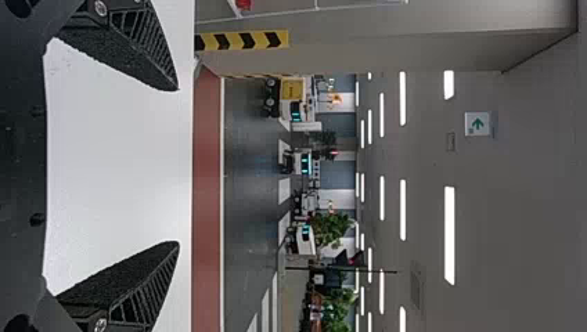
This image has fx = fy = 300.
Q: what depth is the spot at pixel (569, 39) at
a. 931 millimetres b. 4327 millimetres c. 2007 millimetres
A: c
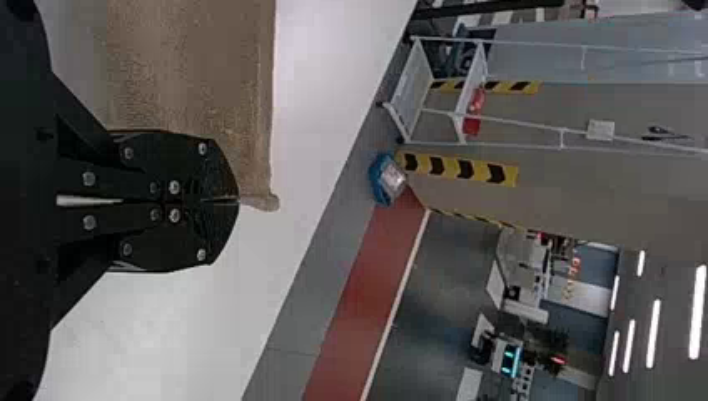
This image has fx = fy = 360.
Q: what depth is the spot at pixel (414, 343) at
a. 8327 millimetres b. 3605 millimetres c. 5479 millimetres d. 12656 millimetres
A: b
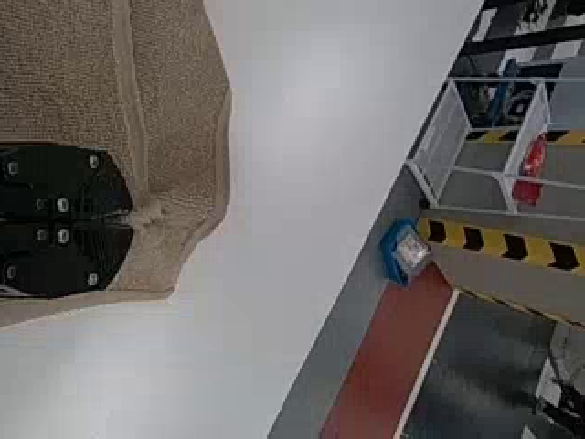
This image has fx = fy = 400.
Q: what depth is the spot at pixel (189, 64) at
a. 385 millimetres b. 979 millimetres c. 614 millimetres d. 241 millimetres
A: d
